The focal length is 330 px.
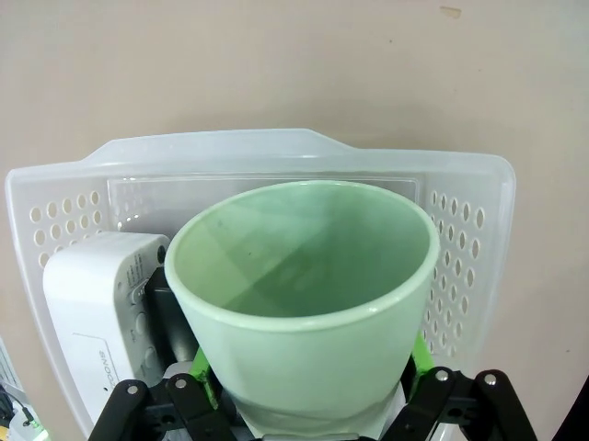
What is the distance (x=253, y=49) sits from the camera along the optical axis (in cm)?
16.2

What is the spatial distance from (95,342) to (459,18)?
0.26 meters

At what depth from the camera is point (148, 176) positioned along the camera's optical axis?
0.598ft

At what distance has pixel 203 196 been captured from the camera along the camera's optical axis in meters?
0.18

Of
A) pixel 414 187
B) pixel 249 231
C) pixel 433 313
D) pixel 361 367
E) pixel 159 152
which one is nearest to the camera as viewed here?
pixel 361 367

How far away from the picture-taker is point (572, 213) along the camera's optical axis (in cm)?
16.3

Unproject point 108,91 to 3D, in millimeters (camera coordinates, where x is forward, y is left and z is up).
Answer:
(174, 119, 87)

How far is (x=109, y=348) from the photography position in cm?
13.1

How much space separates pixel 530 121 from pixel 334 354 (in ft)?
0.59

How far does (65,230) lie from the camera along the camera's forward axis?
0.15 m

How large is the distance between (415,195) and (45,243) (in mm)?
198

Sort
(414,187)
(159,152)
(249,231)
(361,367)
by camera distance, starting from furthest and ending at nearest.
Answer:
(414,187), (249,231), (159,152), (361,367)

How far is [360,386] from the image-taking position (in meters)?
0.08

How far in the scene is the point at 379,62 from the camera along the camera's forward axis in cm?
15.7

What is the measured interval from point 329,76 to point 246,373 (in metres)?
0.15

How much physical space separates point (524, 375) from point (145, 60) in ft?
1.13

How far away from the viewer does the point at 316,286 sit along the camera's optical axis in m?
0.14

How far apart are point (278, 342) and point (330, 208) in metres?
0.07

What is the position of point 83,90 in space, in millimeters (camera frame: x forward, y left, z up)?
(175, 141, 92)

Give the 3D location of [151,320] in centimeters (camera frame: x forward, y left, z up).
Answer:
(15.1, 7.2, -4.6)

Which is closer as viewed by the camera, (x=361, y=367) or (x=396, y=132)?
(x=361, y=367)

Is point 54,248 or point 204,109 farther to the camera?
point 204,109
